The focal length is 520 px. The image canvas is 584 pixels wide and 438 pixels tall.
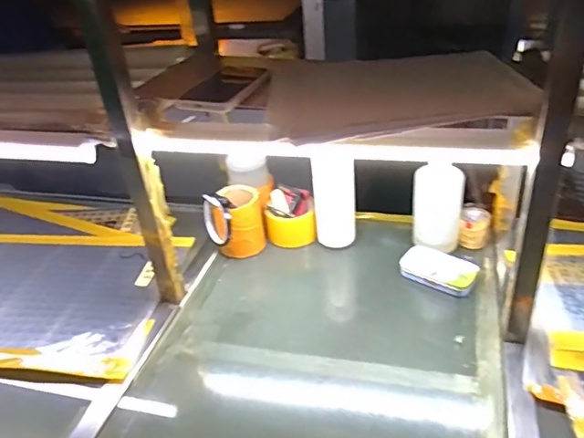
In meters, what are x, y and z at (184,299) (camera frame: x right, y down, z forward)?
(-0.169, 0.127, 0.812)

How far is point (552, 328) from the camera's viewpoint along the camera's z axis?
27.47 inches

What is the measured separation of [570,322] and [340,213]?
376 mm

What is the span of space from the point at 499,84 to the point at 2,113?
3.981 feet

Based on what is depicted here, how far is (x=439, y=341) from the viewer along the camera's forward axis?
2.354ft

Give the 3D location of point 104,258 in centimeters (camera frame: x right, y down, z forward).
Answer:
(-32.6, 6.9, 89.6)

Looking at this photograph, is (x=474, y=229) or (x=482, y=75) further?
(x=474, y=229)

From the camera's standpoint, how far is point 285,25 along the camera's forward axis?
5.668ft

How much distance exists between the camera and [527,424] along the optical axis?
589mm

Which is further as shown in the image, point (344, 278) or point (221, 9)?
point (221, 9)

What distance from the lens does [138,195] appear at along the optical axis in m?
0.738

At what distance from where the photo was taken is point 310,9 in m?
1.553

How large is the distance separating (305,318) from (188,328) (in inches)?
6.93

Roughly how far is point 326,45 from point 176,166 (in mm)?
746

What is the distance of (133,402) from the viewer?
0.659m

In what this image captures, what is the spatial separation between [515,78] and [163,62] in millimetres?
522

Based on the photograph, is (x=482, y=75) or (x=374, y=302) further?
(x=374, y=302)

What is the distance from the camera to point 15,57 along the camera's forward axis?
3.691ft

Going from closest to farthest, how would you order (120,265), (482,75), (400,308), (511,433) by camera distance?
(511,433)
(482,75)
(400,308)
(120,265)

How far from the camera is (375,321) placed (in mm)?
776

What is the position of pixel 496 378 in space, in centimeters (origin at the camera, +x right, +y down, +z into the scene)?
(25.7, 19.9, 64.6)

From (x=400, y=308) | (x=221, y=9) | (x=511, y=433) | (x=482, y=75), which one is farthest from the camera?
(x=221, y=9)

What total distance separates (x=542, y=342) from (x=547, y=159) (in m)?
0.262
